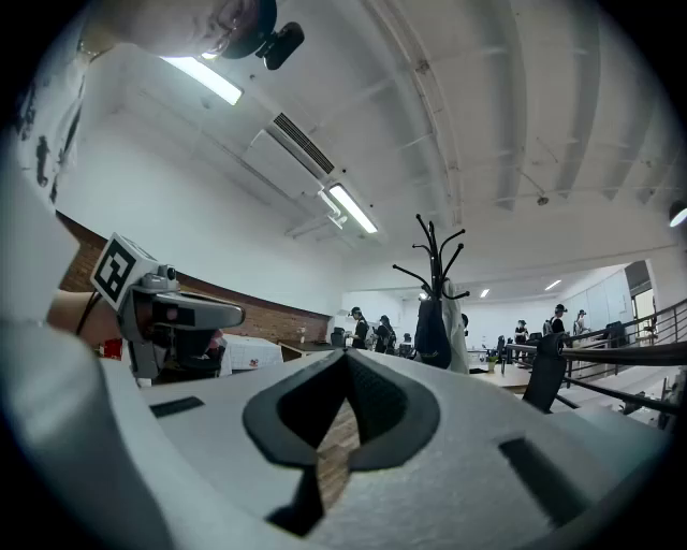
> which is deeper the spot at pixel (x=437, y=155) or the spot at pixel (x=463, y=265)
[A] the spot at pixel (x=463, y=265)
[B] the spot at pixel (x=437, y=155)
[A] the spot at pixel (x=463, y=265)
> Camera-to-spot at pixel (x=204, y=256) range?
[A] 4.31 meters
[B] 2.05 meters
[B] 2.05 meters
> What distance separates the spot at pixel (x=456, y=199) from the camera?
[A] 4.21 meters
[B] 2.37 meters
[B] 2.37 meters
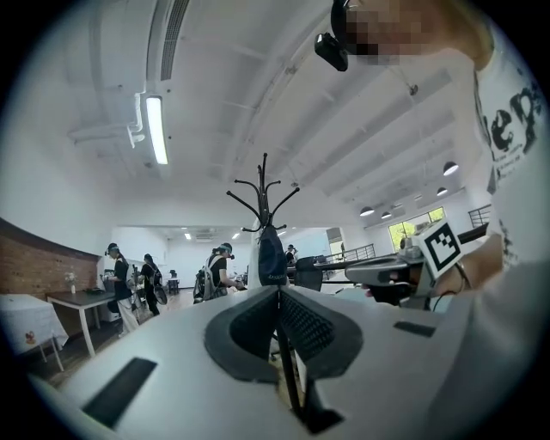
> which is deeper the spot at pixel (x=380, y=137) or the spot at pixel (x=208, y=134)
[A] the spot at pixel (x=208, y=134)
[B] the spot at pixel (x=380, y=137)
[B] the spot at pixel (x=380, y=137)
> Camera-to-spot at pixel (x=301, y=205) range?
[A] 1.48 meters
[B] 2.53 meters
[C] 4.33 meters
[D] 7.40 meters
[C] 4.33 meters
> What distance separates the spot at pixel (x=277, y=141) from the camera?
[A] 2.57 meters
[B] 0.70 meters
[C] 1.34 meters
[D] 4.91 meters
[A] 2.57 meters
